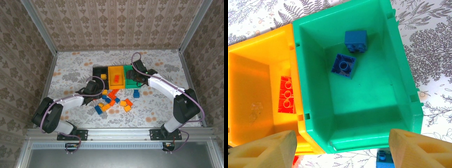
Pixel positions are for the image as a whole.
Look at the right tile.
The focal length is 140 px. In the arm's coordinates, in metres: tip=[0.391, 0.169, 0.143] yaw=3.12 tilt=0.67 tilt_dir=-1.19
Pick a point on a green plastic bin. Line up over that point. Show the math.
Green plastic bin: at (410, 105)
Where the gripper would land: (365, 119)
Error right in the image ≈ 0.052 m
Error up in the image ≈ 0.020 m
Image right, in the arm's axes = (cos(yaw), sin(yaw)) = (cos(3.12), sin(3.12)) = (-1.000, 0.022)
Image up, in the arm's axes = (-sin(yaw), cos(yaw)) = (-0.022, -1.000)
Move = error right × image right + error up × image up = 0.052 × (-1.000, 0.022) + 0.020 × (-0.022, -1.000) = (-0.052, -0.019) m
Target = tip + move = (0.391, 0.169) + (-0.052, -0.019) = (0.339, 0.150) m
Length of the move = √((-0.052)² + (-0.019)²) = 0.055 m
Lined up to begin with (within 0.02 m)? 0.055 ≥ 0.02, so no
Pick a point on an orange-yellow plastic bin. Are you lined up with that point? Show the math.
Orange-yellow plastic bin: at (259, 70)
Where the gripper would land: (365, 119)
Error right in the image ≈ -0.183 m
Error up in the image ≈ 0.088 m
Image right, in the arm's axes = (cos(yaw), sin(yaw)) = (cos(3.12), sin(3.12)) = (-1.000, 0.022)
Image up, in the arm's axes = (-sin(yaw), cos(yaw)) = (-0.022, -1.000)
Move = error right × image right + error up × image up = -0.183 × (-1.000, 0.022) + 0.088 × (-0.022, -1.000) = (0.181, -0.092) m
Target = tip + move = (0.391, 0.169) + (0.181, -0.092) = (0.572, 0.077) m
Length of the move = √(0.181² + (-0.092)²) = 0.203 m
Lined up (within 0.02 m)? 0.203 ≥ 0.02, so no
